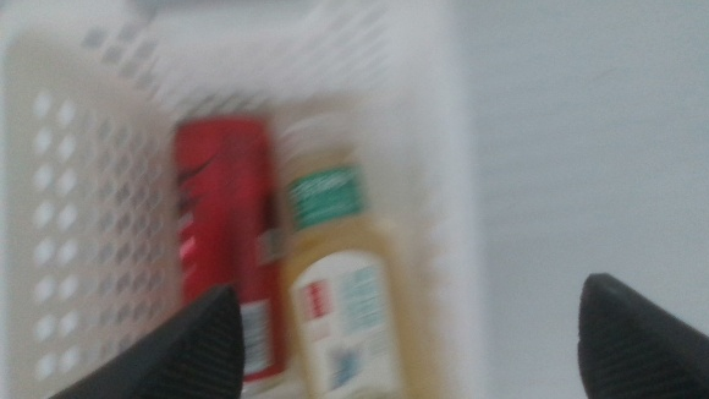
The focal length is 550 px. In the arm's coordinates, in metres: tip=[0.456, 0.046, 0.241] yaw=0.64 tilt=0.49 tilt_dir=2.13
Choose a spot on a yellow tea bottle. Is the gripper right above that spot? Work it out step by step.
Yellow tea bottle: pixel (341, 289)
Where the gripper would land: (391, 283)
Gap right in the picture ≈ -0.023 m
Gap up in the picture ≈ -0.001 m
Picture right, in the arm's axes = (cos(yaw), sin(yaw)) = (cos(0.64), sin(0.64)) = (0.802, 0.597)
Picture up, in the arm's axes = (-sin(yaw), cos(yaw)) = (-0.597, 0.802)
Move = gap right × picture right + gap up × picture up = -0.023 × (0.802, 0.597) + (-0.001) × (-0.597, 0.802) = (-0.018, -0.015) m
New position = tip + move = (0.456, 0.046) + (-0.018, -0.015) = (0.438, 0.031) m
Distance to move = √((-0.018)² + (-0.015)²) = 0.023 m
Lined up (within 0.02 m)? 0.023 ≥ 0.02, so no
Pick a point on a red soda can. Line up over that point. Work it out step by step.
Red soda can: pixel (225, 240)
Where the gripper would land: (391, 283)
Gap right in the picture ≈ -0.080 m
Gap up in the picture ≈ 0.023 m
Picture right, in the arm's axes = (cos(yaw), sin(yaw)) = (cos(0.64), sin(0.64)) = (0.802, 0.597)
Picture up, in the arm's axes = (-sin(yaw), cos(yaw)) = (-0.597, 0.802)
Move = gap right × picture right + gap up × picture up = -0.080 × (0.802, 0.597) + 0.023 × (-0.597, 0.802) = (-0.078, -0.029) m
New position = tip + move = (0.456, 0.046) + (-0.078, -0.029) = (0.378, 0.017) m
Distance to move = √((-0.078)² + (-0.029)²) = 0.083 m
Lined up to begin with (within 0.02 m)? 0.083 ≥ 0.02, so no
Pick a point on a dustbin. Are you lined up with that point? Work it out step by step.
Dustbin: pixel (73, 203)
Where the gripper would land: (391, 283)
Gap right in the picture ≈ -0.144 m
Gap up in the picture ≈ 0.041 m
Picture right, in the arm's axes = (cos(yaw), sin(yaw)) = (cos(0.64), sin(0.64)) = (0.802, 0.597)
Picture up, in the arm's axes = (-sin(yaw), cos(yaw)) = (-0.597, 0.802)
Move = gap right × picture right + gap up × picture up = -0.144 × (0.802, 0.597) + 0.041 × (-0.597, 0.802) = (-0.140, -0.053) m
New position = tip + move = (0.456, 0.046) + (-0.140, -0.053) = (0.316, -0.007) m
Distance to move = √((-0.140)² + (-0.053)²) = 0.150 m
Lined up (within 0.02 m)? 0.150 ≥ 0.02, so no
